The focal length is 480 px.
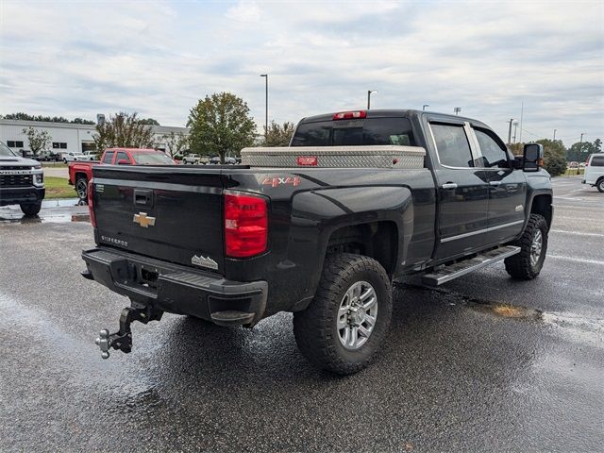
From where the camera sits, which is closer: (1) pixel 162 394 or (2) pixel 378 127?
(1) pixel 162 394

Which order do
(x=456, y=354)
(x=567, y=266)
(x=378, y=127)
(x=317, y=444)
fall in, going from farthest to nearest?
(x=567, y=266)
(x=378, y=127)
(x=456, y=354)
(x=317, y=444)

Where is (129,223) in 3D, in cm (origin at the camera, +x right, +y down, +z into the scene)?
(-131, -3, 362)

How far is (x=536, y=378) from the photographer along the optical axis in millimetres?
3594

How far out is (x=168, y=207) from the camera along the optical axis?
128 inches

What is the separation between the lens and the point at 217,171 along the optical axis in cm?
295

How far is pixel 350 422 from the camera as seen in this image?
2.96 m

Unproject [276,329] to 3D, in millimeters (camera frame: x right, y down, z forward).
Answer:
(-246, 981, 4531)

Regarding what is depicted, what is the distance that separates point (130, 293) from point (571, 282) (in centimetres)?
569

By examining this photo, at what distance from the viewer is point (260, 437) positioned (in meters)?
2.80

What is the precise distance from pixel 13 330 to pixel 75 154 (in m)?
63.6

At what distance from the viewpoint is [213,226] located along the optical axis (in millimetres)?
2969

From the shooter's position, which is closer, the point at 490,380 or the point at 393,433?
the point at 393,433

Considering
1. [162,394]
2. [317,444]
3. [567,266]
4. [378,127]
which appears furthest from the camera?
[567,266]

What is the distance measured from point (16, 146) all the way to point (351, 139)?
274 feet

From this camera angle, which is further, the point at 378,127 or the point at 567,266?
the point at 567,266

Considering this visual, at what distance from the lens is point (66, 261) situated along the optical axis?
23.4ft

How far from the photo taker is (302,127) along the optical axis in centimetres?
555

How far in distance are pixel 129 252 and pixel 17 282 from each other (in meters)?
3.27

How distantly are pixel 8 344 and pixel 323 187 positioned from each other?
3.08m

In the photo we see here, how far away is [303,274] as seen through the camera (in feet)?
10.4

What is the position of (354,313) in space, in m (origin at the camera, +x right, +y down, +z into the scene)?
(0.40, 0.66, 3.61)

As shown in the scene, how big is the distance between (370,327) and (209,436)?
150 centimetres
